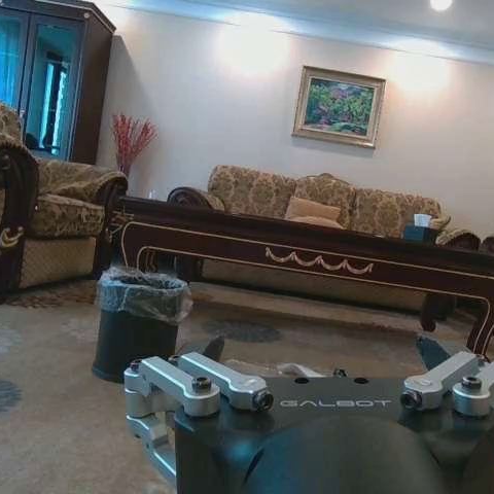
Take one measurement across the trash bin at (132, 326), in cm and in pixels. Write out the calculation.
True span ≈ 20.5 cm
Opposite edges: (100, 323), (176, 332)
Span in pixels = √((176 - 100)² + (332 - 323)²) = 77 px
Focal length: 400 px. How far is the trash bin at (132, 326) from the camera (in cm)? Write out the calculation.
Depth = focal length × true span / span in pixels = 400 × 20.5 / 77 = 106.5 cm
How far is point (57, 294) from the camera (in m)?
1.910
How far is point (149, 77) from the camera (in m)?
3.764
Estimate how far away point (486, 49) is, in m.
3.781
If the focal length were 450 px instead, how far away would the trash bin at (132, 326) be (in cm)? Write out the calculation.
Depth = focal length × true span / span in pixels = 450 × 20.5 / 77 = 119.8 cm
